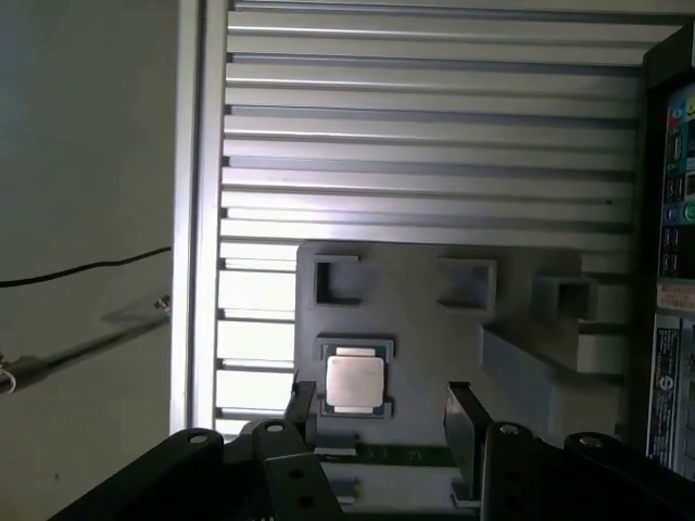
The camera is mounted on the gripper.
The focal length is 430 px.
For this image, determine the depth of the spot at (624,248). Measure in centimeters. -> Somewhere near 32.9 cm.
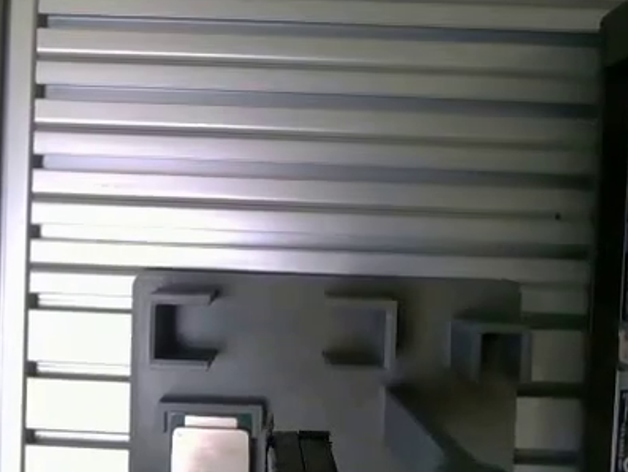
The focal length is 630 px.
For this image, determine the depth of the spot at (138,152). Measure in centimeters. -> Somewhere near 34.9 cm.
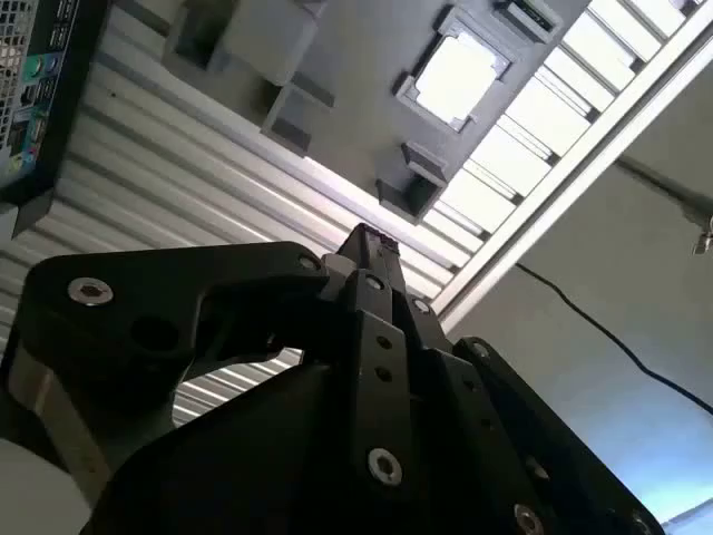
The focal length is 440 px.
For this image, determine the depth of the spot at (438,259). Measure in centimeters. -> Somewhere near 38.9 cm.
